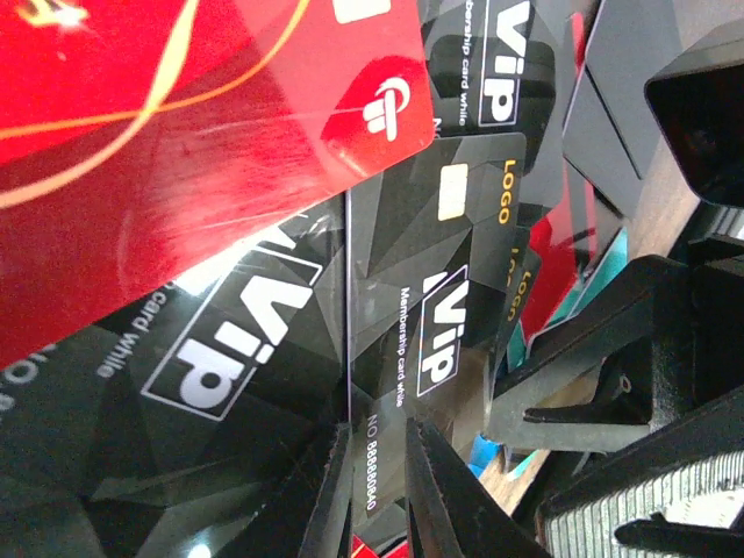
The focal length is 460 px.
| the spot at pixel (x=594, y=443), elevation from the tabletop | 2.5cm |
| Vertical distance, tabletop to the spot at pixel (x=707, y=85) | 3.1cm |
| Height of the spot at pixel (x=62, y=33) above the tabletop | 0.0cm |
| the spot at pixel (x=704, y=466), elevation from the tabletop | 5.6cm |
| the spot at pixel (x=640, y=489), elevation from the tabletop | 4.8cm |
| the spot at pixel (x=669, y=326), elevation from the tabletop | 3.4cm |
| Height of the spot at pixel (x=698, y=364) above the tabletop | 4.3cm |
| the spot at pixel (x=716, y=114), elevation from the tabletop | 3.3cm |
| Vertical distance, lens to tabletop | 6.0cm |
